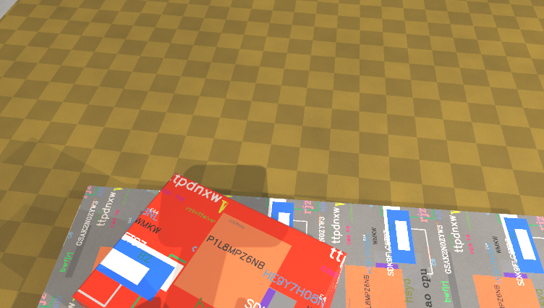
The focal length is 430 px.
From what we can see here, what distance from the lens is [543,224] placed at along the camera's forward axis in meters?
0.214

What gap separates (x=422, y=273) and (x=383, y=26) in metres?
0.209

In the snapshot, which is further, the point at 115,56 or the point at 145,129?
the point at 115,56

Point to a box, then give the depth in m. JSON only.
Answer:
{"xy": [211, 267], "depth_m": 0.141}

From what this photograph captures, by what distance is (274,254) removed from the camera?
144mm

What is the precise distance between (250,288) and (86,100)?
20.3 cm

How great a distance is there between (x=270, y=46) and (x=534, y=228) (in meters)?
0.206

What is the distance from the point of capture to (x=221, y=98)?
0.933 feet

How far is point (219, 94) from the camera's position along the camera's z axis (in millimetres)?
287

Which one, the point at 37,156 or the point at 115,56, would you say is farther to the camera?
the point at 115,56

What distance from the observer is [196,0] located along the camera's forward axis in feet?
1.175

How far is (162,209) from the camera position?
15.5 centimetres

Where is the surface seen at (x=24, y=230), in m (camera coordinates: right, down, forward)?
(-0.130, 0.040, 0.222)

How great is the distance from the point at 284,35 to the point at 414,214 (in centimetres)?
17.7

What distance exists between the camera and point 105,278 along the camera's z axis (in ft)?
0.454

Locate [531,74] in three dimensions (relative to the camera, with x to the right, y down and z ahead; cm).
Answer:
(18.3, -5.6, 30.1)

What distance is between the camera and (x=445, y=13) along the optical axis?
34.7 cm
